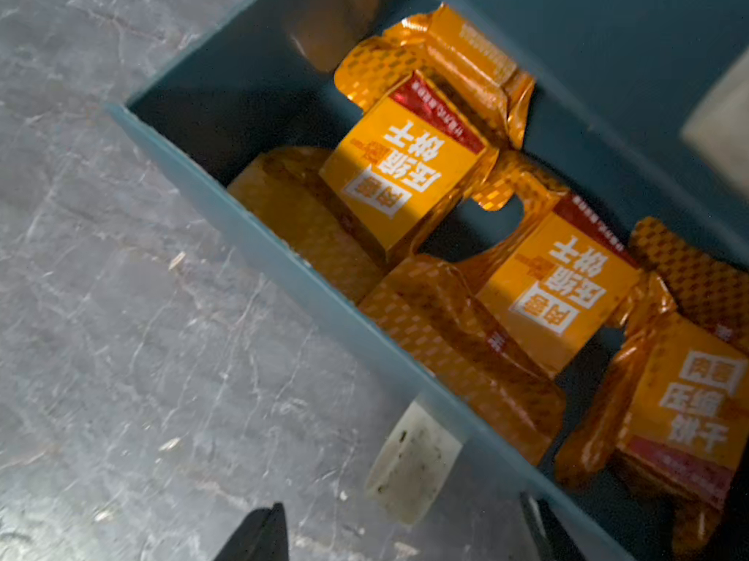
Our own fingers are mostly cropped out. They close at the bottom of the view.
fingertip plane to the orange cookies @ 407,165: 89mm
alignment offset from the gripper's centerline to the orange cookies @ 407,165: 4mm to the right / 46mm up
